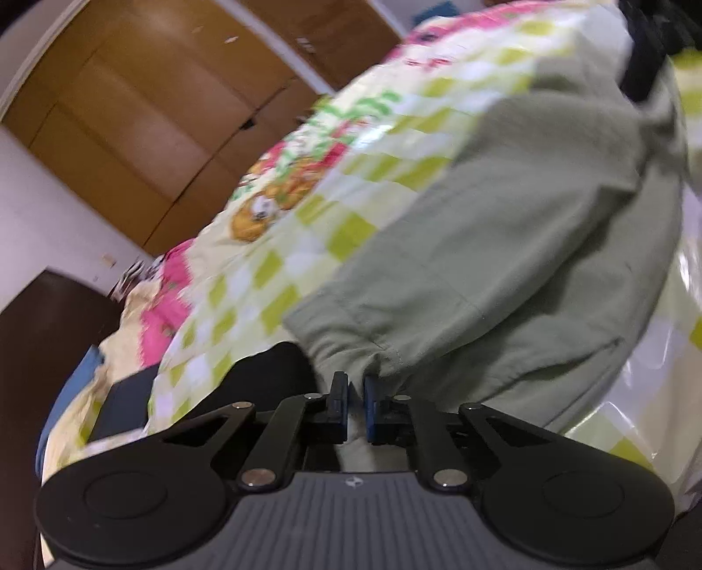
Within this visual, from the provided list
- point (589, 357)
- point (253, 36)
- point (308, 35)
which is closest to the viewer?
point (589, 357)

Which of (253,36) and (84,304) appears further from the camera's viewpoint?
(253,36)

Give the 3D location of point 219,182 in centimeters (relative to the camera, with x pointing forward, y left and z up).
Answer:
(198.0, 91.1, 82.5)

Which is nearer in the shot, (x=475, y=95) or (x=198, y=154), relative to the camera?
(x=475, y=95)

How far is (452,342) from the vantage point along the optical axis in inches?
6.32

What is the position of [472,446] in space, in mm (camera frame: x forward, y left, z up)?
(80, -33, -39)

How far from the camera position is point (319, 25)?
203.8 centimetres

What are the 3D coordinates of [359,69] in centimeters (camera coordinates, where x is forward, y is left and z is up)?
(235.1, -4.8, 207.9)

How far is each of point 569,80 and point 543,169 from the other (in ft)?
0.490

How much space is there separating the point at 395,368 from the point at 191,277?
874mm

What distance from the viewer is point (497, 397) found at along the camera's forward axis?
0.153m

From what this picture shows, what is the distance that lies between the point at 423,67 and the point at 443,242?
25.90 inches

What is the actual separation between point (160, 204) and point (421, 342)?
230.8 centimetres

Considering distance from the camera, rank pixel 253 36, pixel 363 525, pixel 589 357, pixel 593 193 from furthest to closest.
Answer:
pixel 253 36, pixel 593 193, pixel 589 357, pixel 363 525

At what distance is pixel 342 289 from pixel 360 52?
3035 mm

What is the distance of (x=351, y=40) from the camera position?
2194 mm

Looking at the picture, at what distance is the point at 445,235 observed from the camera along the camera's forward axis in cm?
21.1

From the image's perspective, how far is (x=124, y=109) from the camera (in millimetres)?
1471

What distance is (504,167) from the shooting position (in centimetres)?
21.8

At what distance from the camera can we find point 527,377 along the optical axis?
147mm

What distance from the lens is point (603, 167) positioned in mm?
159

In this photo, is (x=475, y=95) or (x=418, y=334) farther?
(x=475, y=95)

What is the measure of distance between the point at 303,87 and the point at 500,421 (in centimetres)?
239.3
